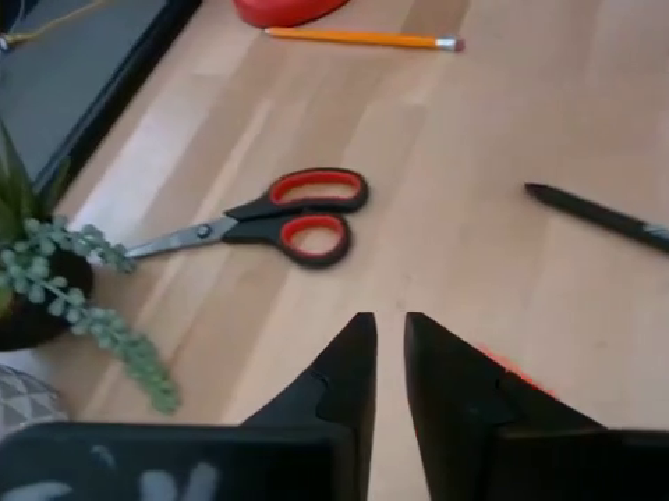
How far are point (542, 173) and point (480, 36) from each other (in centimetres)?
13.8

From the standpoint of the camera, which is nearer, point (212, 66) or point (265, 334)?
point (265, 334)

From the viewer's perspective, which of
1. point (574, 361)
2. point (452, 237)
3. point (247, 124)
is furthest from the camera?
point (247, 124)

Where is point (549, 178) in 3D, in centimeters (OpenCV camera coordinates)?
(12.9, -4.3, 26.8)

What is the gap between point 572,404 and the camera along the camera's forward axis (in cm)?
20.8

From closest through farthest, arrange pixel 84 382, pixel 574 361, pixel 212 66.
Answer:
pixel 574 361, pixel 84 382, pixel 212 66

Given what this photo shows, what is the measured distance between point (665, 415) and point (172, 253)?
299mm

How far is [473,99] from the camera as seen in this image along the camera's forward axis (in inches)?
12.38

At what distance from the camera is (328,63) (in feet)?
1.24

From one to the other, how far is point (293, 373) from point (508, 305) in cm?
12.3

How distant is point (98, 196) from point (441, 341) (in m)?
0.37

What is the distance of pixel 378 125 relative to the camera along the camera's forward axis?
1.075 feet

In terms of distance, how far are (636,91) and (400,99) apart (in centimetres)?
15.1

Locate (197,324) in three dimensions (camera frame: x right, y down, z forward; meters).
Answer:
(-0.087, 0.047, 0.286)

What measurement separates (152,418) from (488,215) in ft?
0.76

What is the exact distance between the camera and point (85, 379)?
289 mm

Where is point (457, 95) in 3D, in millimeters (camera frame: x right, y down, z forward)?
(88, -111, 321)

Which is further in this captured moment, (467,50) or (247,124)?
(247,124)

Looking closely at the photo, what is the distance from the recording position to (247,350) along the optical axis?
268 mm

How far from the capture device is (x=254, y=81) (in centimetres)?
39.4

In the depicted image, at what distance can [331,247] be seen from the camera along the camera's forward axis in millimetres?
286

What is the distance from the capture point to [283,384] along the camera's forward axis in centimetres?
25.2

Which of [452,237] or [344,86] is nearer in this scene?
[452,237]
